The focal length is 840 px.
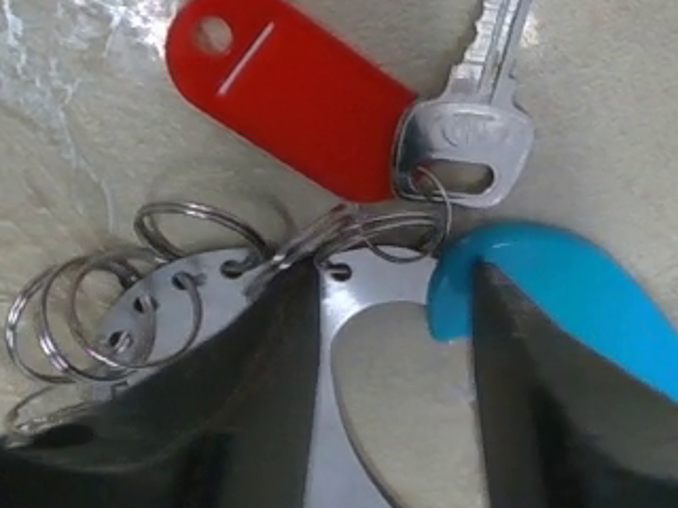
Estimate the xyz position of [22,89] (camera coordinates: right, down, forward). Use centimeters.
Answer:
(-5.0, -2.6, 13.4)

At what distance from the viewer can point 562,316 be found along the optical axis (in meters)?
0.15

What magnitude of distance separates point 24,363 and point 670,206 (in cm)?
12.7

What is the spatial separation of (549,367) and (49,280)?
0.321ft

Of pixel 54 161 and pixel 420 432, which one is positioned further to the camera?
pixel 420 432

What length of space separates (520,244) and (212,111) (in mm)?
59

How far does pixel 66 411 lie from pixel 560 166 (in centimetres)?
10.8

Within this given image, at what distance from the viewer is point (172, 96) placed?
0.14m

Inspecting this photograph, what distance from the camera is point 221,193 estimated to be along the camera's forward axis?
0.481 ft

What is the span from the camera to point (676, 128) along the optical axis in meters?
0.14

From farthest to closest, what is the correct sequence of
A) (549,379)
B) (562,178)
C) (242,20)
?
(562,178)
(242,20)
(549,379)

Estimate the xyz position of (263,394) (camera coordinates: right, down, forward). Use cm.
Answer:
(-0.8, 1.4, 8.9)

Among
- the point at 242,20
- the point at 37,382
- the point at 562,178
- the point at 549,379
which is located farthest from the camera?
the point at 37,382

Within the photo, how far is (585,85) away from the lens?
0.451ft

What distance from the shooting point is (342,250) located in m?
0.15

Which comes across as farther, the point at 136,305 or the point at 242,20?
the point at 136,305

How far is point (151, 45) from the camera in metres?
0.13

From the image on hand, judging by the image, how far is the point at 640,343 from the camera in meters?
0.16

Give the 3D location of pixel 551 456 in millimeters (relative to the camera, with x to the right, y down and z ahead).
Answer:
(18, 17, 69)

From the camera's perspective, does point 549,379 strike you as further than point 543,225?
No

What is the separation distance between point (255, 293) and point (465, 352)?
4.5cm

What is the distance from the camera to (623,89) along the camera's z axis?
0.453 feet
